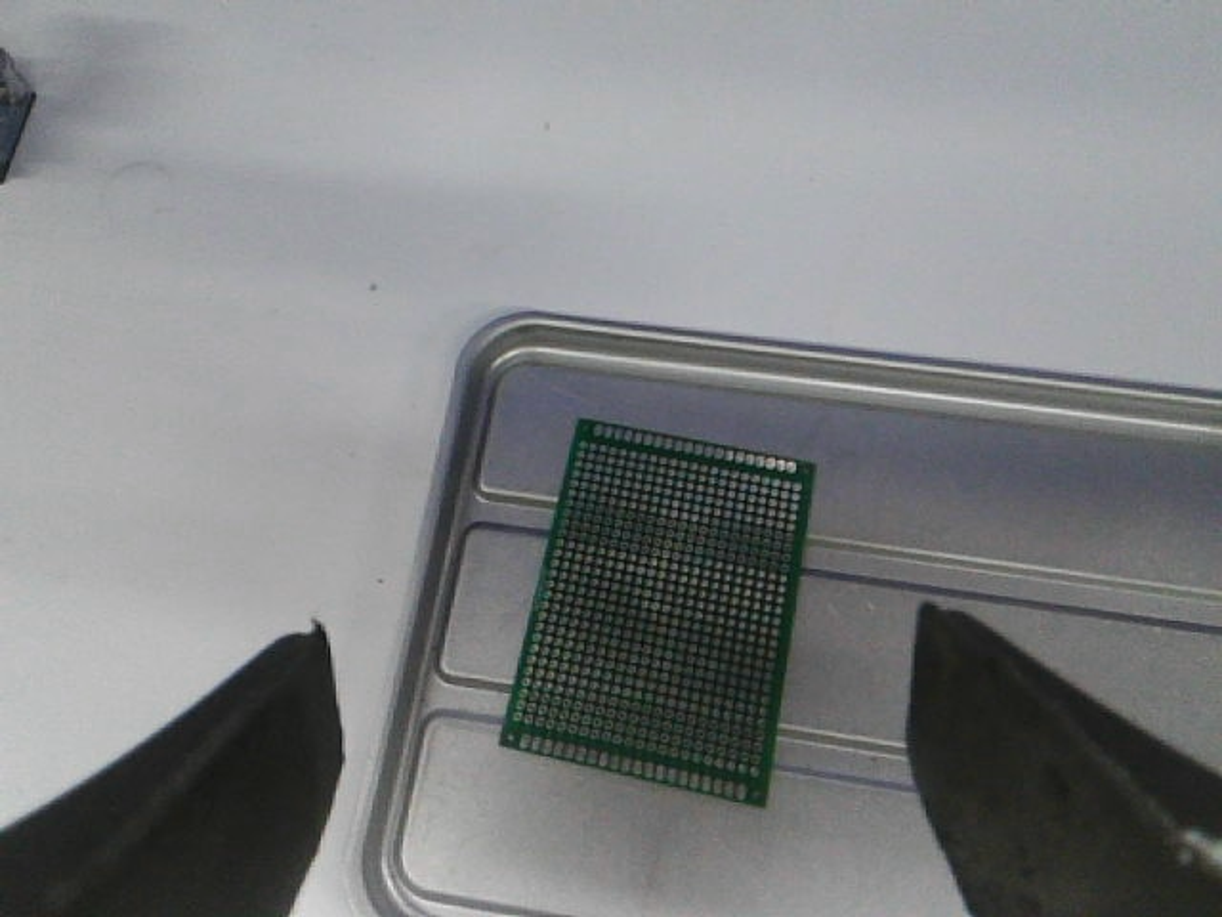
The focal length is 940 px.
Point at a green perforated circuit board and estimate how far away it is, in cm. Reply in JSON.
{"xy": [655, 648], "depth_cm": 21.9}
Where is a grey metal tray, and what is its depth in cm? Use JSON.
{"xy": [1045, 505], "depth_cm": 22.8}
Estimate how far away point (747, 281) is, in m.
0.255
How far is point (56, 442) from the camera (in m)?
0.245
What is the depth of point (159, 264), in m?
0.262
